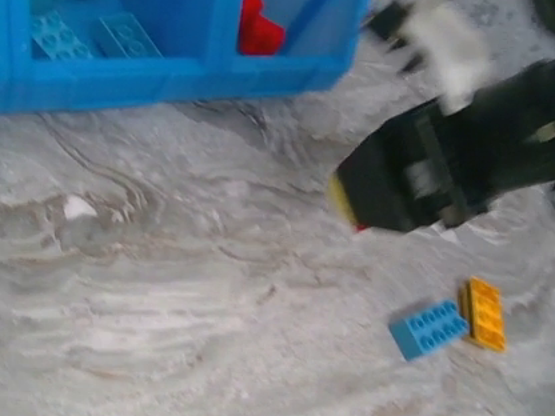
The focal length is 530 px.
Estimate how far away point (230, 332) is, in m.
0.358
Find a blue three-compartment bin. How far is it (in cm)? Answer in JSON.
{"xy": [42, 19], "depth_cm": 37.9}
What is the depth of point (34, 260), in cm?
32.0
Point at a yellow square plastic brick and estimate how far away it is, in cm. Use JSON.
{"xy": [480, 306], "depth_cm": 45.7}
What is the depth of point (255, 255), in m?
0.398
